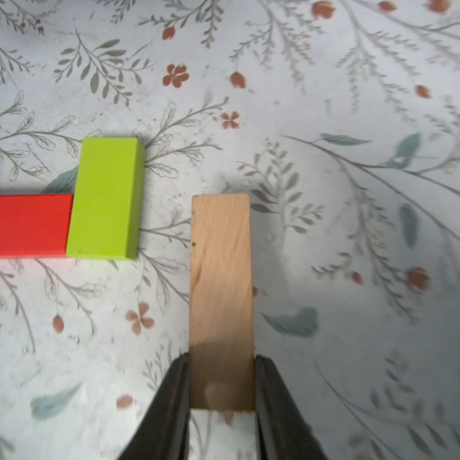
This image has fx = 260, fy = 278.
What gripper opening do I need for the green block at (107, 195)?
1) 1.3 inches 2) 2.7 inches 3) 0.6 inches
1
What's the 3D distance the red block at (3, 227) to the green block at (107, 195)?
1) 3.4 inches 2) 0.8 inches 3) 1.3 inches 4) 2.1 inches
4
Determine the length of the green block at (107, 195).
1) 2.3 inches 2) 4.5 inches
1
